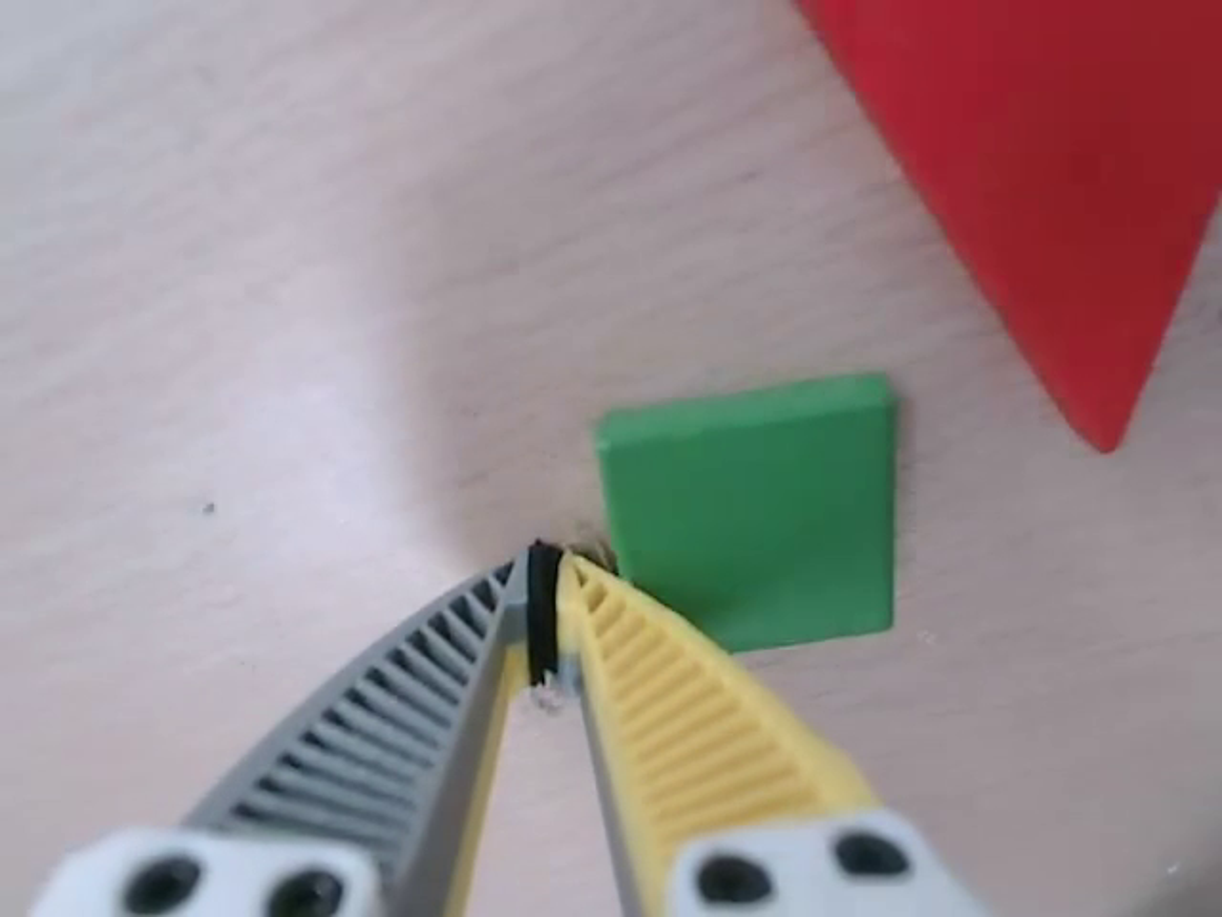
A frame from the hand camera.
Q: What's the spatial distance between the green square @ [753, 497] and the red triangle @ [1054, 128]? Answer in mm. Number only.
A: 55
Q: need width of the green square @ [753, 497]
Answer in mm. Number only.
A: 38
